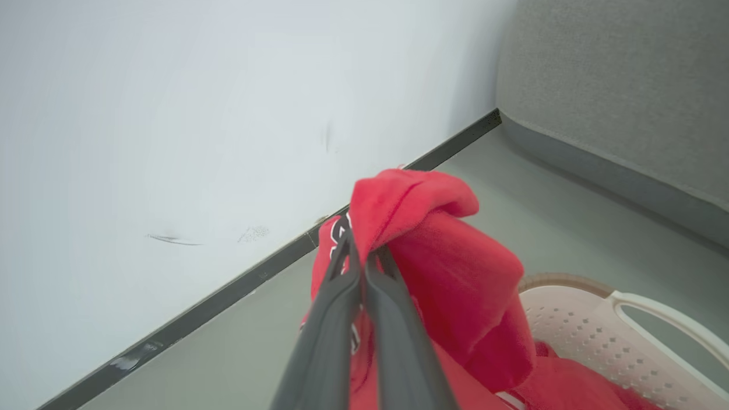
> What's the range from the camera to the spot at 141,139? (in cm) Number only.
30.3
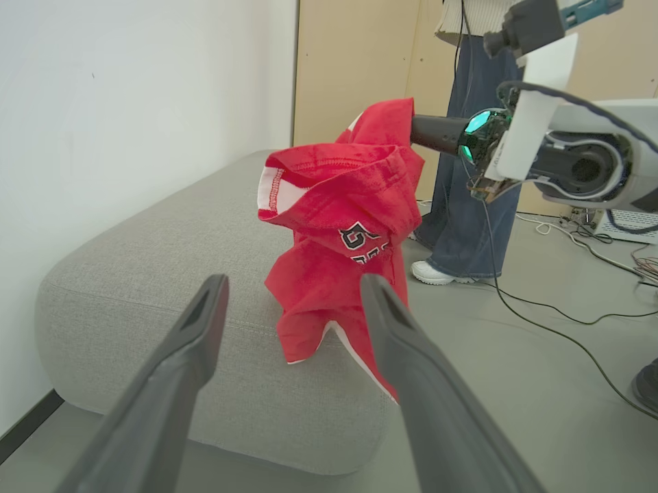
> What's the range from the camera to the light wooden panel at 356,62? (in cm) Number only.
168.5
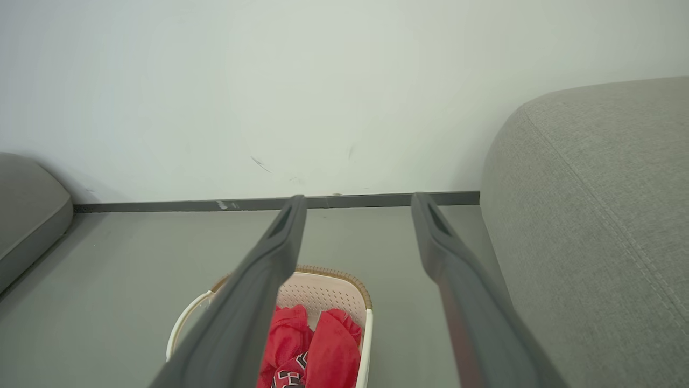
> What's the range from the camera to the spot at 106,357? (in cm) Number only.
56.3
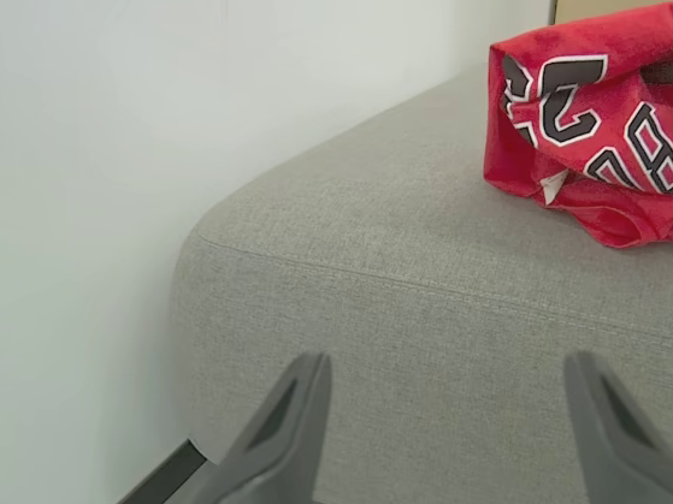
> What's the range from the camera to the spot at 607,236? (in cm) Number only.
38.2
